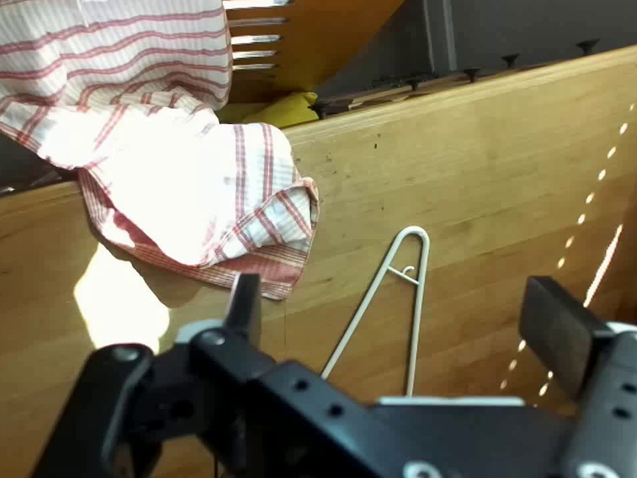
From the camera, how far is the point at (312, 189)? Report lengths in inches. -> about 19.0 inches
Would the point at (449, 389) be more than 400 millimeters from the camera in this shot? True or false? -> true
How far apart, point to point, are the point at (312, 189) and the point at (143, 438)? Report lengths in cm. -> about 38.9 centimeters
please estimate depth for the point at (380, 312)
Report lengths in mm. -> about 572 millimeters
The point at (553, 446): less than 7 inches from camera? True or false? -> true
